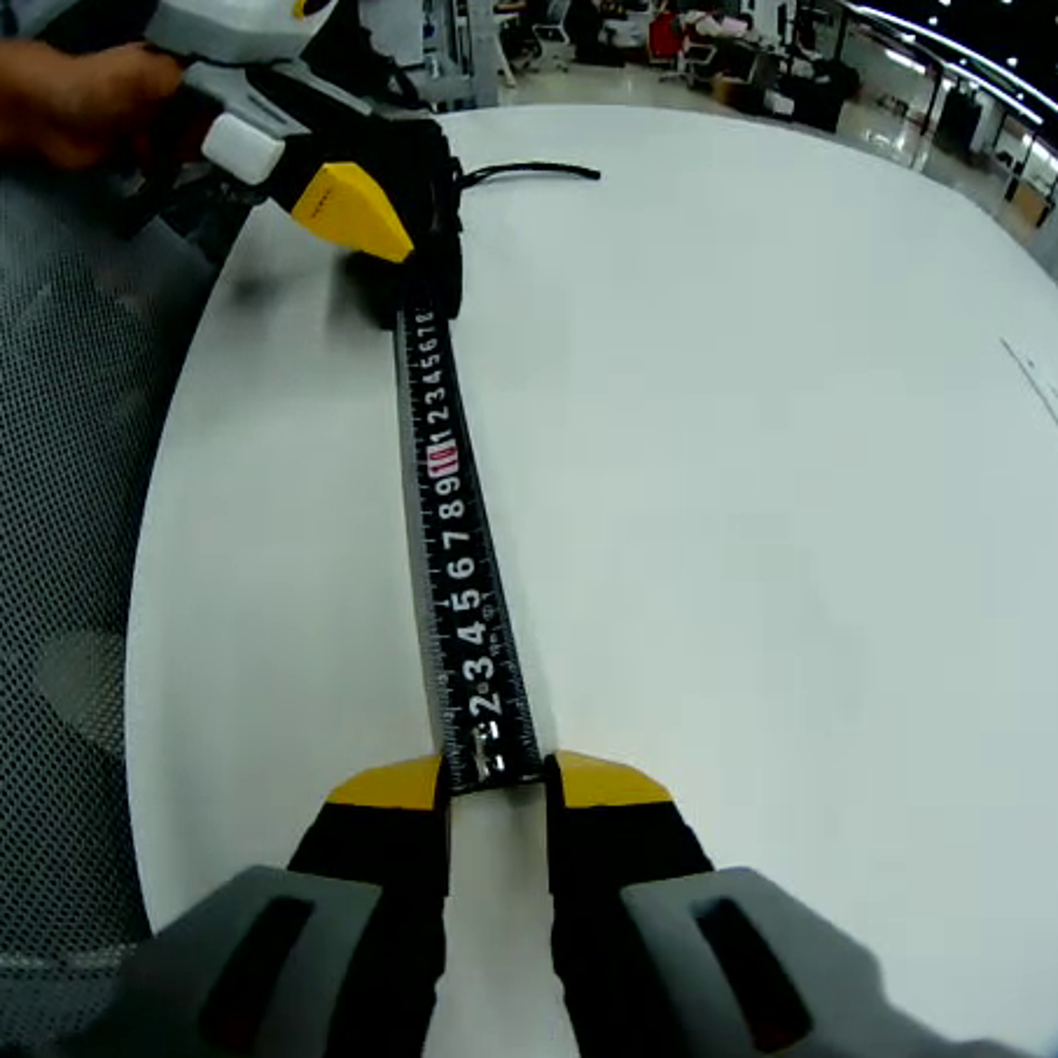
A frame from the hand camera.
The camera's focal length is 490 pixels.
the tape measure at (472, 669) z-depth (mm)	127
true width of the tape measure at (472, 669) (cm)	2.5
